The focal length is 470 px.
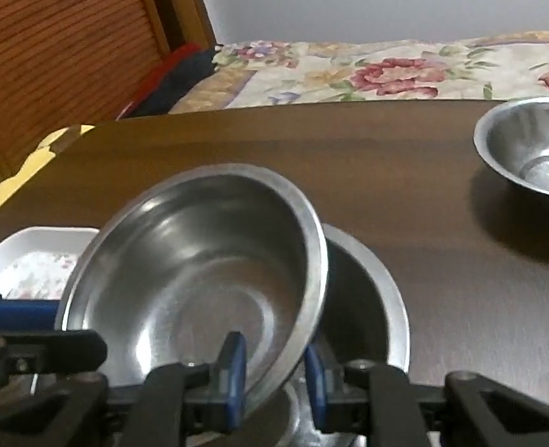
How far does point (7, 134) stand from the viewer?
935mm

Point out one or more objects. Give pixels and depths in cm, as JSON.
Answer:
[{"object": "bed", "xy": [401, 71], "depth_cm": 115.6}]

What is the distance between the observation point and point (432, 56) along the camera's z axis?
1200 mm

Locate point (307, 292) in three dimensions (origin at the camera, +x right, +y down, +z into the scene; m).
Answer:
(0.010, 0.020, 0.134)

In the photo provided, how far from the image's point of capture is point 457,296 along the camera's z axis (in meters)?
0.230

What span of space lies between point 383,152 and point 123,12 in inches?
44.67

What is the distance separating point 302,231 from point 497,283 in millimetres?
140

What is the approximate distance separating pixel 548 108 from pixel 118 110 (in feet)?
3.844

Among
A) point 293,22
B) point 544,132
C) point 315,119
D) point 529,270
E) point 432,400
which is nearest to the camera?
point 432,400

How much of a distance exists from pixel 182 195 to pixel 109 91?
3.800ft

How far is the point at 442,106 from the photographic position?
0.392m

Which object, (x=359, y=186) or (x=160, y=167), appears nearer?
(x=359, y=186)

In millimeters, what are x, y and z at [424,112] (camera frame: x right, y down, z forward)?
(132, -98, 392)

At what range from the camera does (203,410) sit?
9.4cm

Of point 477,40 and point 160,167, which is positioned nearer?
point 160,167

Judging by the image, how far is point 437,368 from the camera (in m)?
0.201

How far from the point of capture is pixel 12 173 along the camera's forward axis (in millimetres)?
957

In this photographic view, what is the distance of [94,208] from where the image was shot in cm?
41.6
